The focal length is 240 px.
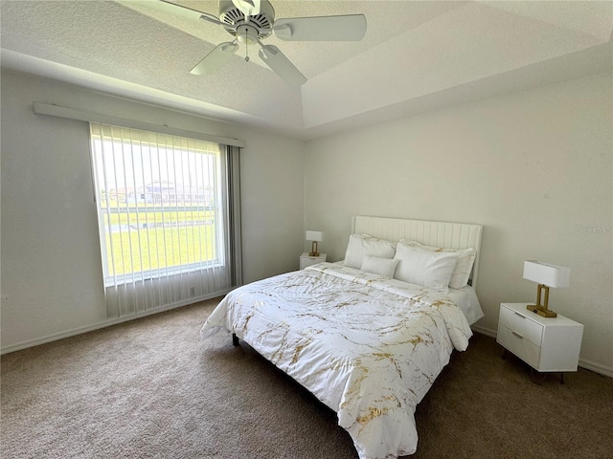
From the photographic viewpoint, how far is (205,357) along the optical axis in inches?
86.2

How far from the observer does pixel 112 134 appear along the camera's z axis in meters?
2.54

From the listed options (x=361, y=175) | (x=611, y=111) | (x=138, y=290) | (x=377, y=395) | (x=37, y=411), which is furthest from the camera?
(x=361, y=175)

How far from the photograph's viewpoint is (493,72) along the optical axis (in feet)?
6.56

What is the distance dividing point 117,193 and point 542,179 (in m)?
4.22

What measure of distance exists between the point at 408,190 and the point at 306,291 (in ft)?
6.25

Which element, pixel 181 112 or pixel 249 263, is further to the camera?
pixel 249 263

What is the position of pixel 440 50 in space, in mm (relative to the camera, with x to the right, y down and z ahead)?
(1113, -1496, 2025)

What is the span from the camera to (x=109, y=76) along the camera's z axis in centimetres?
211

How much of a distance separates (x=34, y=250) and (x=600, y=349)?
5.08 m

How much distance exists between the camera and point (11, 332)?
7.23ft

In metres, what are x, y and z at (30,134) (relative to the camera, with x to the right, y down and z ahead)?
(-2.47, -0.85, 2.18)

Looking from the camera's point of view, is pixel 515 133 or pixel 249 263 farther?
pixel 249 263

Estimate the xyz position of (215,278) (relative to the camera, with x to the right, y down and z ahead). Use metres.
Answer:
(-1.30, 0.71, 3.49)

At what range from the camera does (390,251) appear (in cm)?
296

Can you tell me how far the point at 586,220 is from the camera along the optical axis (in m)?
2.07

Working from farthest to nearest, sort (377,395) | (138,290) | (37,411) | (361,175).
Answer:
(361,175) → (138,290) → (37,411) → (377,395)

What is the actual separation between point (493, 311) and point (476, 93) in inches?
88.3

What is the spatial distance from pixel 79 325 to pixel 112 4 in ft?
9.50

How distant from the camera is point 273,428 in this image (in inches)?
59.2

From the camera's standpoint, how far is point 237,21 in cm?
132

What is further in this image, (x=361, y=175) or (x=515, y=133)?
(x=361, y=175)

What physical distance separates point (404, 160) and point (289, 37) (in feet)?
7.28
